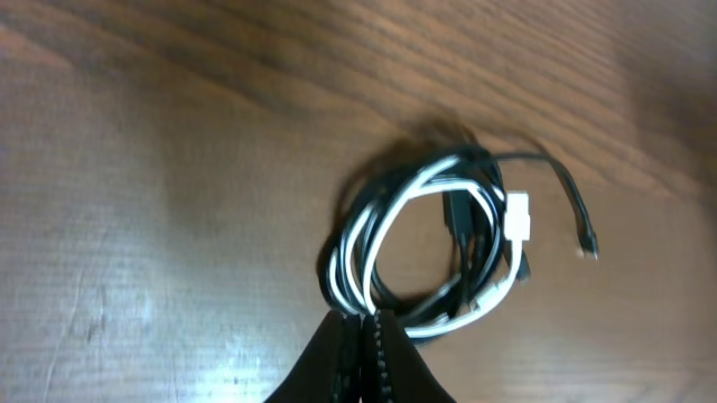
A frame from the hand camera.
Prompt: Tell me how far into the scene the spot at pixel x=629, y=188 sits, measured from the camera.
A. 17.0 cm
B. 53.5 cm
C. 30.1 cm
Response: C. 30.1 cm

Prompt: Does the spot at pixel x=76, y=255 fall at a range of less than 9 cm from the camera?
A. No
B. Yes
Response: A. No

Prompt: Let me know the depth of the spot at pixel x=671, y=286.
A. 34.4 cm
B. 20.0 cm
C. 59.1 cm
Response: A. 34.4 cm

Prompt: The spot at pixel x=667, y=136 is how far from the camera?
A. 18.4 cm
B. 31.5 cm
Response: B. 31.5 cm

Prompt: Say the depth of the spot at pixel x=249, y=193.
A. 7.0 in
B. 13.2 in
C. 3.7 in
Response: A. 7.0 in

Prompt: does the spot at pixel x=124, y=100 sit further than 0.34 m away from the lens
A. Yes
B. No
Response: B. No

